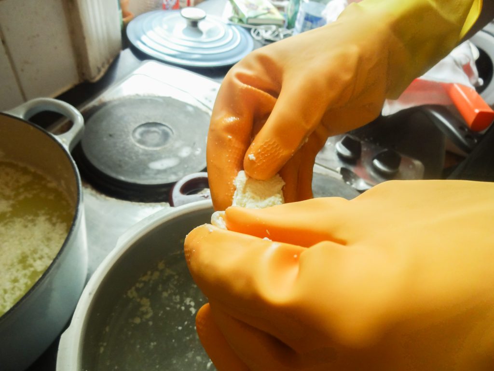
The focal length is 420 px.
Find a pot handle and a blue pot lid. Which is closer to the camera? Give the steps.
Pot handle: at (58, 108), depth: about 49.1 cm
Blue pot lid: at (188, 38), depth: about 77.2 cm
Compare the depths: 49.1 < 77.2
Closer: pot handle
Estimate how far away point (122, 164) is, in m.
0.561
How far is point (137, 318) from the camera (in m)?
0.481
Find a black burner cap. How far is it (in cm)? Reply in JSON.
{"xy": [143, 144], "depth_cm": 59.4}
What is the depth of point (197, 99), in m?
0.674
